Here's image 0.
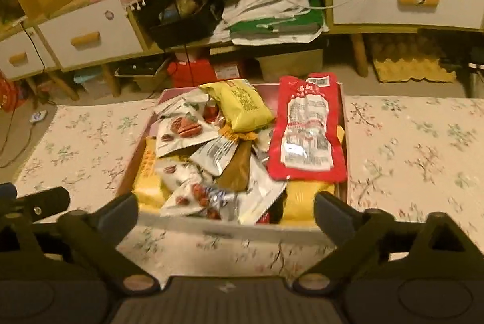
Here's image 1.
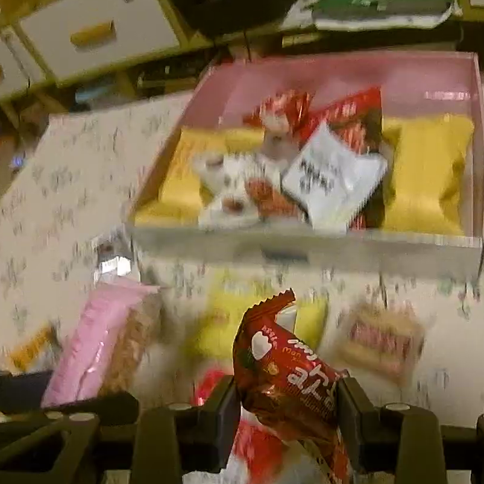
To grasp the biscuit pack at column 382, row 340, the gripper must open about 1.9 inches.
